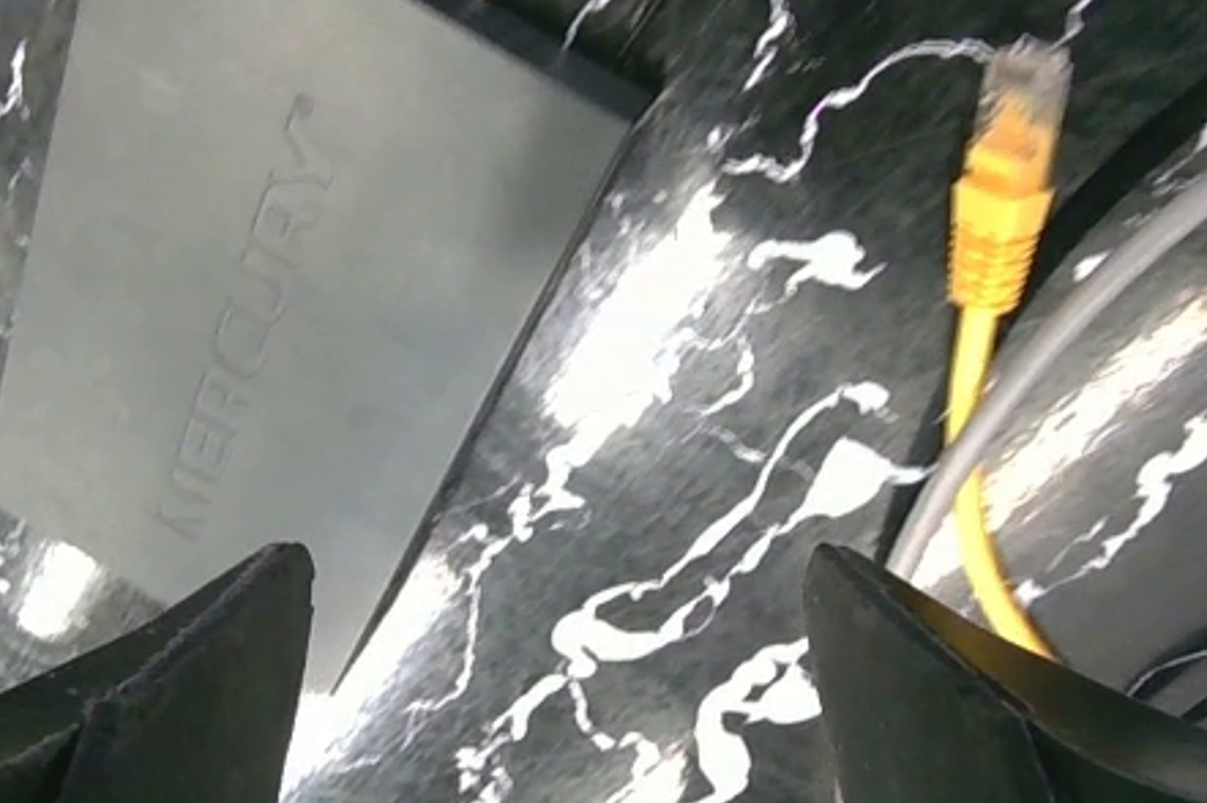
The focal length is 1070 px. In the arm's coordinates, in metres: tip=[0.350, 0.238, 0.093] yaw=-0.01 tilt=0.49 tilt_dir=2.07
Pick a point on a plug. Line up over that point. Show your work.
Plug: at (1006, 170)
Where the gripper would land: (660, 351)
Error right in the picture ≈ 0.060 m
Error up in the picture ≈ 0.043 m
Picture right, in the arm's axes = (cos(yaw), sin(yaw)) = (cos(-0.01), sin(-0.01)) = (1.000, -0.010)
Picture up, in the arm's axes = (-sin(yaw), cos(yaw)) = (0.010, 1.000)
Move = error right · picture right + error up · picture up = 0.060 · (1.000, -0.010) + 0.043 · (0.010, 1.000) = (0.060, 0.042) m
New position = tip + move = (0.350, 0.238) + (0.060, 0.042) = (0.410, 0.280) m
Distance to move = √(0.060² + 0.042²) = 0.073 m
Already lined up (within 0.02 m)? 0.073 ≥ 0.02, so no
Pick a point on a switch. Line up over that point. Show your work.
Switch: at (255, 279)
Where the gripper would land: (660, 351)
Error right in the picture ≈ -0.075 m
Error up in the picture ≈ 0.018 m
Picture right, in the arm's axes = (cos(yaw), sin(yaw)) = (cos(-0.01), sin(-0.01)) = (1.000, -0.010)
Picture up, in the arm's axes = (-sin(yaw), cos(yaw)) = (0.010, 1.000)
Move = error right · picture right + error up · picture up = -0.075 · (1.000, -0.010) + 0.018 · (0.010, 1.000) = (-0.075, 0.019) m
New position = tip + move = (0.350, 0.238) + (-0.075, 0.019) = (0.275, 0.257) m
Distance to move = √((-0.075)² + 0.019²) = 0.077 m
Already lined up (within 0.02 m)? 0.077 ≥ 0.02, so no
